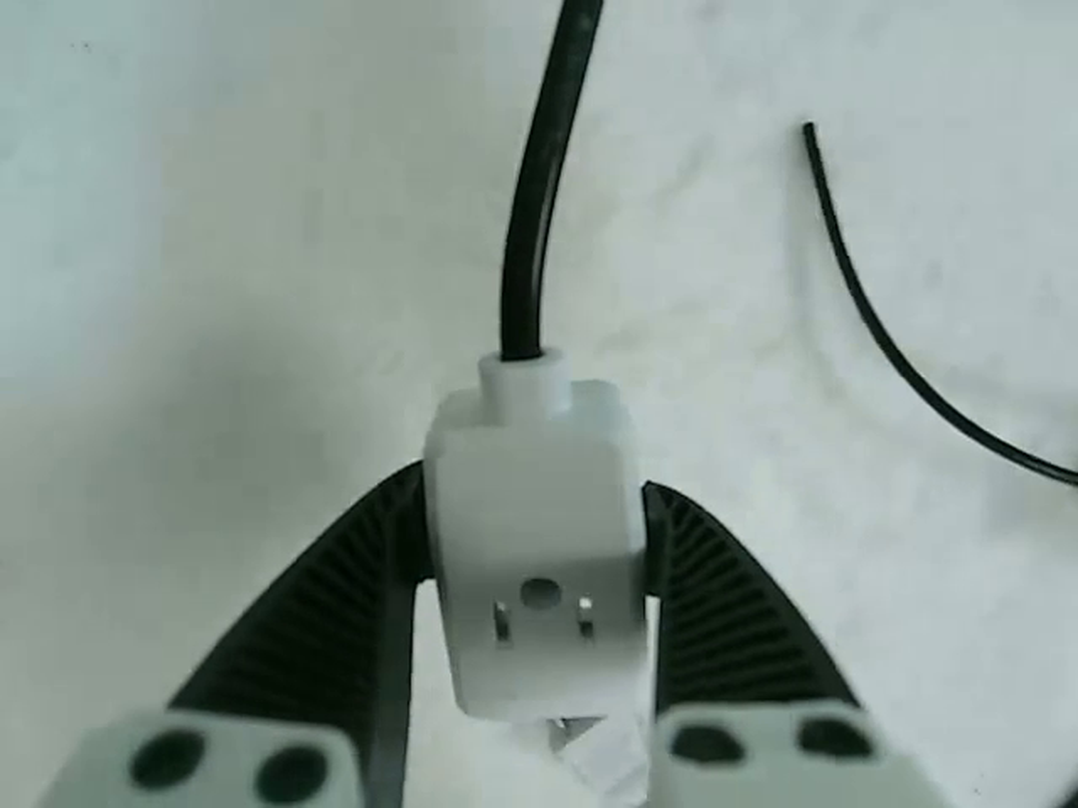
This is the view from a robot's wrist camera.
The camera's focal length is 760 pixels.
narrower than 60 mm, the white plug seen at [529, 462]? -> Yes
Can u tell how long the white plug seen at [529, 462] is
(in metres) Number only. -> 0.057
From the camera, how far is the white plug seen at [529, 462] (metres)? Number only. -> 0.112
